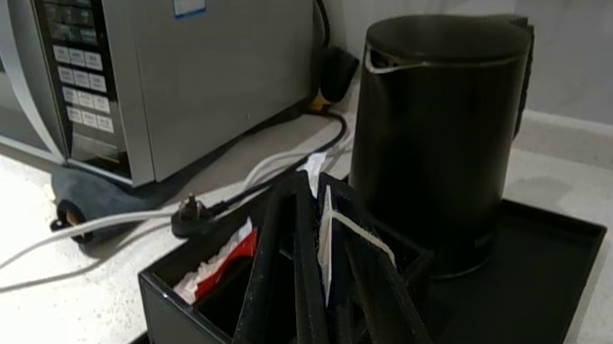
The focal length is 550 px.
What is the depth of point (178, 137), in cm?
55.1
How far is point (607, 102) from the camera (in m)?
0.579
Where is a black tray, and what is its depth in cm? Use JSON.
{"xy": [557, 305], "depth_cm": 40.7}
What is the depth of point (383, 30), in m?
0.404
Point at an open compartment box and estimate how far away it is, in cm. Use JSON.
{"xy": [198, 314], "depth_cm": 30.3}
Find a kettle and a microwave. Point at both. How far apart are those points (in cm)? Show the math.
Kettle: at (441, 139), depth ≈ 38.3 cm
Microwave: at (198, 39), depth ≈ 53.2 cm
Offset in the image plane ≈ 22.5 cm
Depth offset = 53.2 - 38.3 = 14.9 cm
Total distance = sqrt(offset in the image plane^2 + depth offset^2) = sqrt(22.5^2 + 14.9^2) = 27.0 cm
